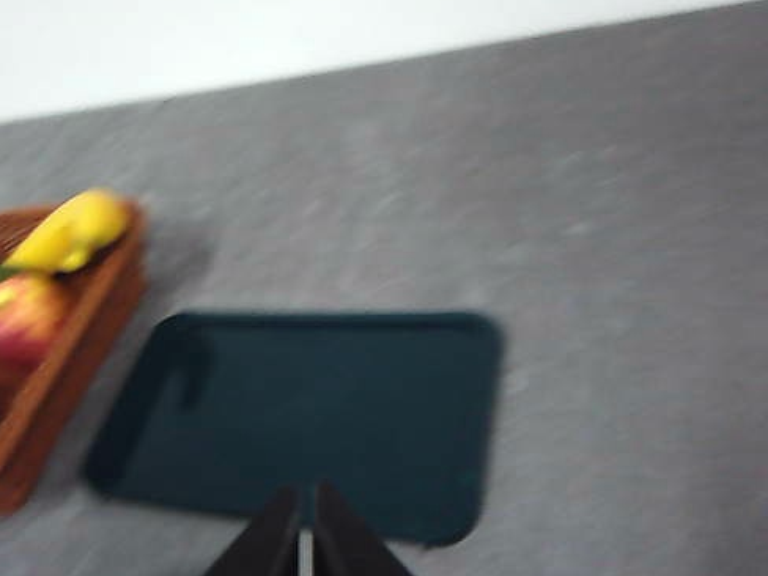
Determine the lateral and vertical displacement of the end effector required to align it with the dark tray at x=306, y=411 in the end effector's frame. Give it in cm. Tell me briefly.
Move 0.2 centimetres to the right and 13.9 centimetres down.
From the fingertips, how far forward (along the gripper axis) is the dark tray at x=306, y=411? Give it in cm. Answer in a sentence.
Only counting the approach direction, the dark tray at x=306, y=411 is forward of the fingertip plane by 30.7 centimetres.
